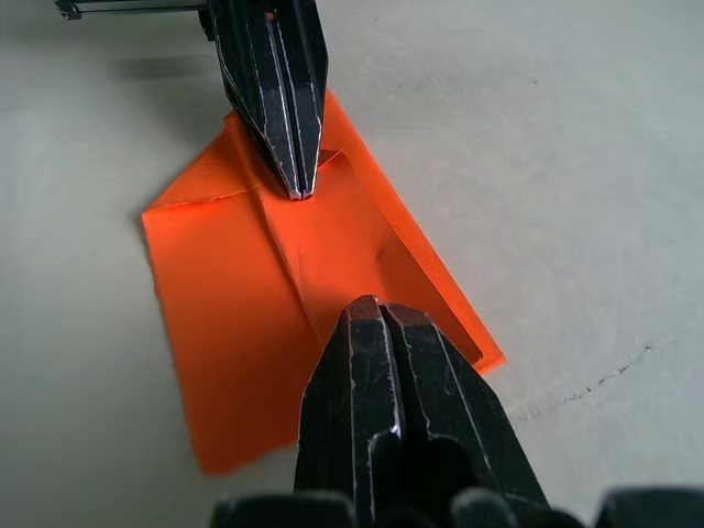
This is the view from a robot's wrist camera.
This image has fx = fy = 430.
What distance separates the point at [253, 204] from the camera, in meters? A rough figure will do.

About 0.12m.

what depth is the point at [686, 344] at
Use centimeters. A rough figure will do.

Somewhere near 11cm.

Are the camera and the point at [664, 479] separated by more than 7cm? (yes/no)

Yes.

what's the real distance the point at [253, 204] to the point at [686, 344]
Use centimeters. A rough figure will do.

About 12cm apart.

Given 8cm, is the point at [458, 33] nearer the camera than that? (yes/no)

No.

